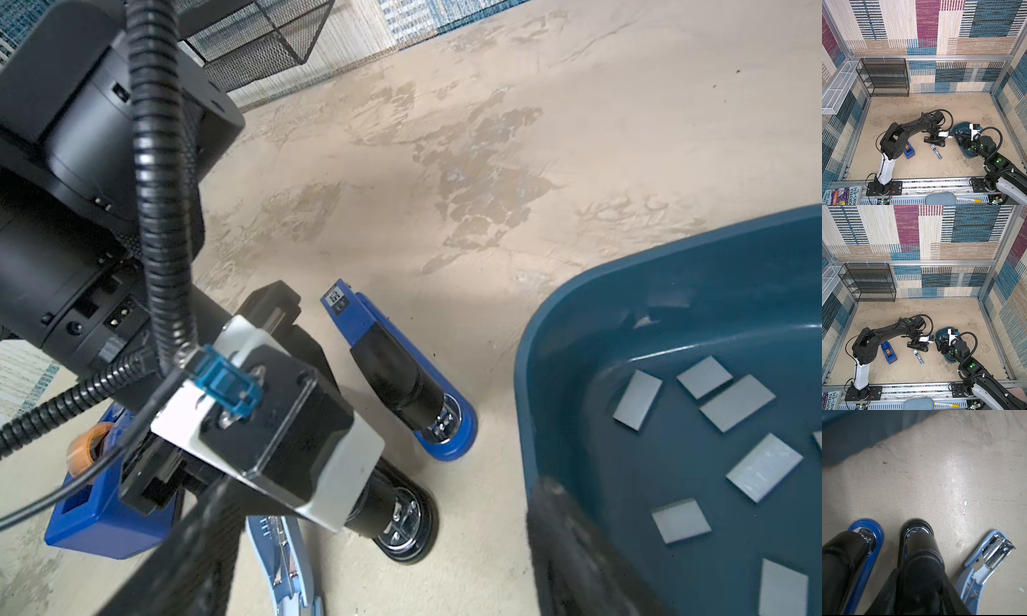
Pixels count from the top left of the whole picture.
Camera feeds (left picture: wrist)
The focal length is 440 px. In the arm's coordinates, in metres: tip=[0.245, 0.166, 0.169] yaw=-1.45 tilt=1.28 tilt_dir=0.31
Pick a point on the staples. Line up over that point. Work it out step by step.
Staples: pixel (766, 467)
Where the gripper would land: (565, 605)
Error right in the picture ≈ 0.093 m
Error up in the picture ≈ 0.035 m
Picture right, in the arm's axes = (cos(yaw), sin(yaw)) = (cos(-1.45), sin(-1.45)) = (0.121, -0.993)
Picture up, in the arm's axes = (-sin(yaw), cos(yaw)) = (0.993, 0.121)
Move = error right × picture right + error up × picture up = 0.093 × (0.121, -0.993) + 0.035 × (0.993, 0.121) = (0.046, -0.088) m
Target = tip + move = (0.245, 0.166) + (0.046, -0.088) = (0.291, 0.078) m
Length of the move = √(0.046² + (-0.088)²) = 0.099 m
Lined up before moving (within 0.02 m)? 0.099 ≥ 0.02, so no
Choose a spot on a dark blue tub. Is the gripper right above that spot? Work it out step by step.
Dark blue tub: pixel (530, 360)
Where the gripper would land: (565, 605)
Error right in the picture ≈ 0.022 m (measured in the arm's xy plane; from this camera angle, the point appears left of the landing spot)
Error up in the picture ≈ 0.074 m
Picture right, in the arm's axes = (cos(yaw), sin(yaw)) = (cos(-1.45), sin(-1.45)) = (0.121, -0.993)
Picture up, in the arm's axes = (-sin(yaw), cos(yaw)) = (0.993, 0.121)
Move = error right × picture right + error up × picture up = 0.022 × (0.121, -0.993) + 0.074 × (0.993, 0.121) = (0.076, -0.013) m
Target = tip + move = (0.245, 0.166) + (0.076, -0.013) = (0.321, 0.153) m
Length of the move = √(0.076² + (-0.013)²) = 0.077 m
Lined up (within 0.02 m)? 0.077 ≥ 0.02, so no
